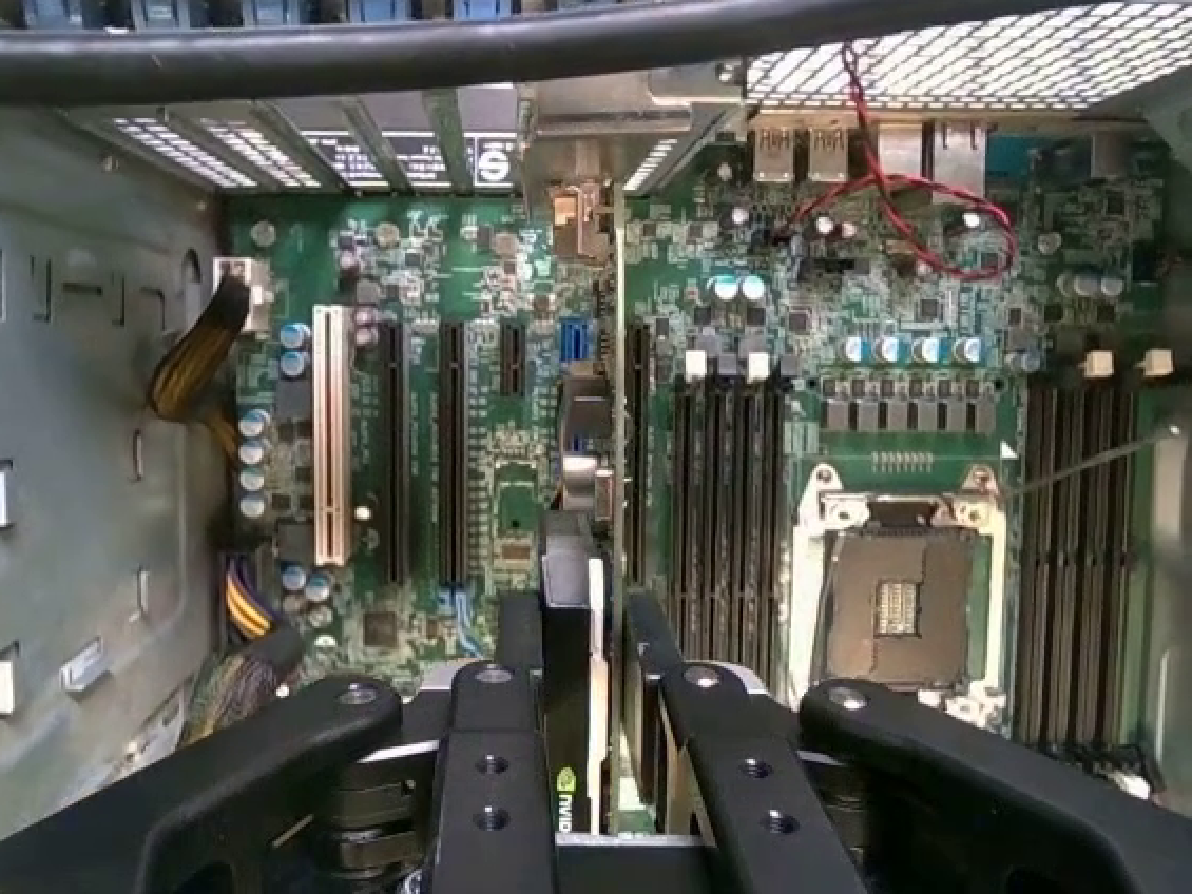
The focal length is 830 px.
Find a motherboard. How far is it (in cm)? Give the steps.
Position in the image: (842, 403)
Opposite edges: (243, 439), (1129, 439)
Apparent size = 1129 - 243 = 886 px
Actual size ≈ 30.7 cm
Depth = focal length × actual size / apparent size = 830 × 30.7 / 886 = 28.8 cm
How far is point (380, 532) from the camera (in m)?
0.29
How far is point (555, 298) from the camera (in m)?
0.28
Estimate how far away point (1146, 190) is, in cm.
28.5
